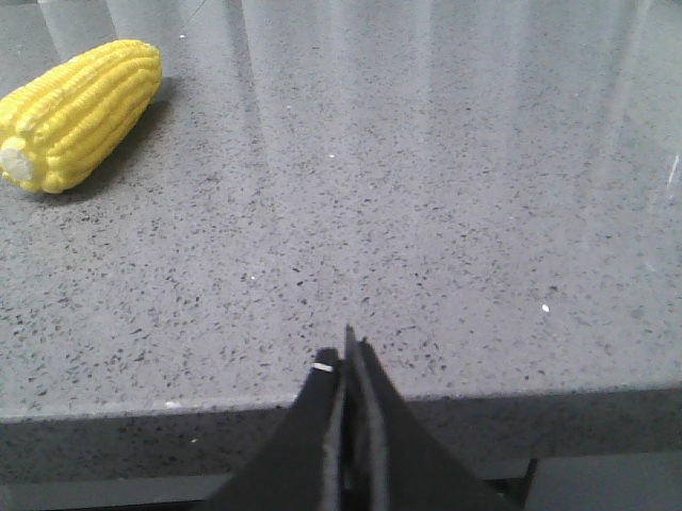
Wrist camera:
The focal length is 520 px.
Are the gripper fingertips closer than 20 inches to the corn?
Answer:
Yes.
